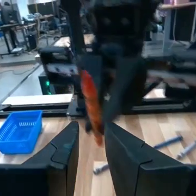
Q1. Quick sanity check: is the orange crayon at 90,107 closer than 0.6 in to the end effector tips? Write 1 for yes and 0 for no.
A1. 0

